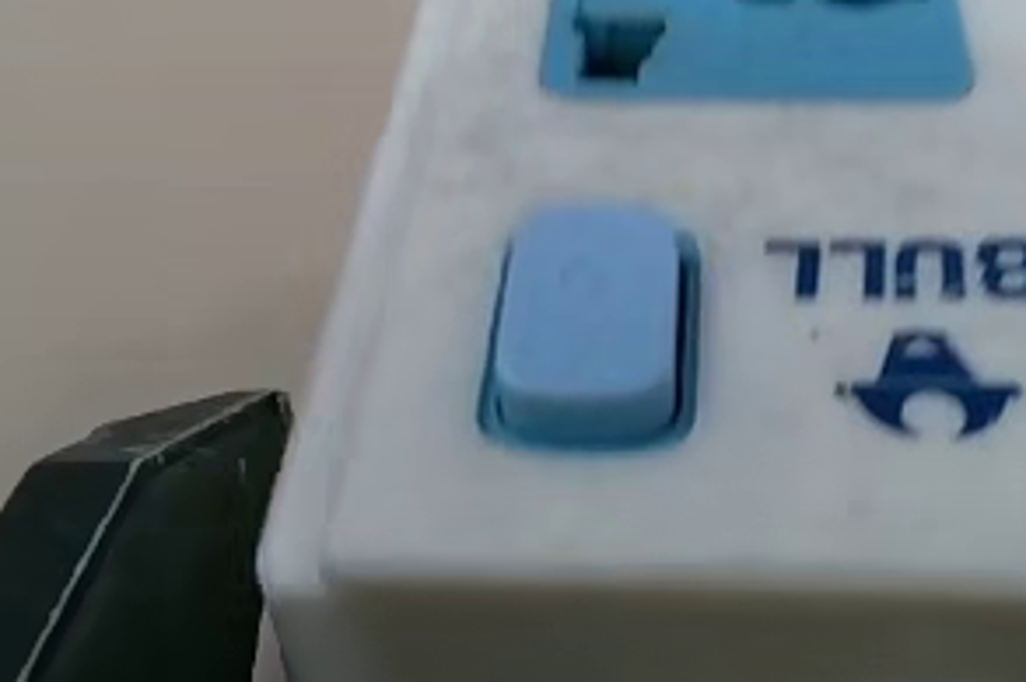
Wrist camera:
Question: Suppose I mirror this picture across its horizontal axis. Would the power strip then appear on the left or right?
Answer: Right

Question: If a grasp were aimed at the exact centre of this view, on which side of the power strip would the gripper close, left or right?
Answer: Left

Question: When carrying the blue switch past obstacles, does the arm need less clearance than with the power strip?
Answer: Yes

